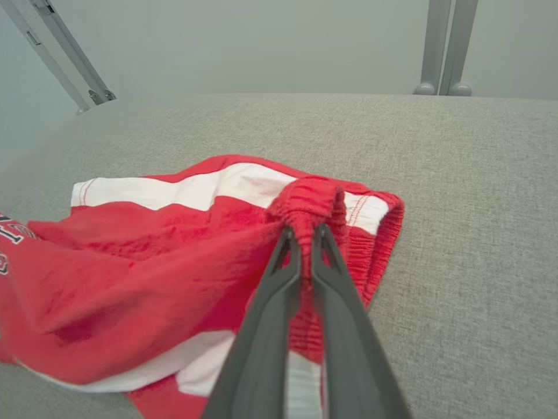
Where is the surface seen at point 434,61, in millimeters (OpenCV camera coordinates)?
(296, -282, 524)

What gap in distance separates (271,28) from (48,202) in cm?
52.7

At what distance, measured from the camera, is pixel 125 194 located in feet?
0.892

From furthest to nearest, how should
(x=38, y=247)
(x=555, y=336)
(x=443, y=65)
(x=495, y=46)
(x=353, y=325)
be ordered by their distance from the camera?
(x=443, y=65), (x=495, y=46), (x=38, y=247), (x=555, y=336), (x=353, y=325)

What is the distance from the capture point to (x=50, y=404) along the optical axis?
0.182m

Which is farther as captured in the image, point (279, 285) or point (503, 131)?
point (503, 131)

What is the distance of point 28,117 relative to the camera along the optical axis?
0.761 m

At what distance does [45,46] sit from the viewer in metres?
0.771

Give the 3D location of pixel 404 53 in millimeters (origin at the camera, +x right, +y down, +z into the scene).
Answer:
(242, -300, 533)

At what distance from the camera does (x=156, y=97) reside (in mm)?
479

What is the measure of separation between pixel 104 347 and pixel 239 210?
10.1cm

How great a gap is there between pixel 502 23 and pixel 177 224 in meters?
0.589

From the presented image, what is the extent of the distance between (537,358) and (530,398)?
19mm

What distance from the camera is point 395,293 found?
6.52 inches

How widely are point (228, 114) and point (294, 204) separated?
29.7 centimetres

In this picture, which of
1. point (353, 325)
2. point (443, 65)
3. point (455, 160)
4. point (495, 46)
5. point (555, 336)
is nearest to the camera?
point (353, 325)

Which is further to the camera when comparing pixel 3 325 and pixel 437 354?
pixel 3 325

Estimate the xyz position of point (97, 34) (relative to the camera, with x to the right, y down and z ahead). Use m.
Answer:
(-0.504, -0.489, 0.806)

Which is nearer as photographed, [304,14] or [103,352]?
[103,352]

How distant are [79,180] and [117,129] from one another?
111mm

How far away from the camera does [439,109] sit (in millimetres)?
289

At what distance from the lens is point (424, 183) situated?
0.705ft

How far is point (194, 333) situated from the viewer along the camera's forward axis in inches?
5.54
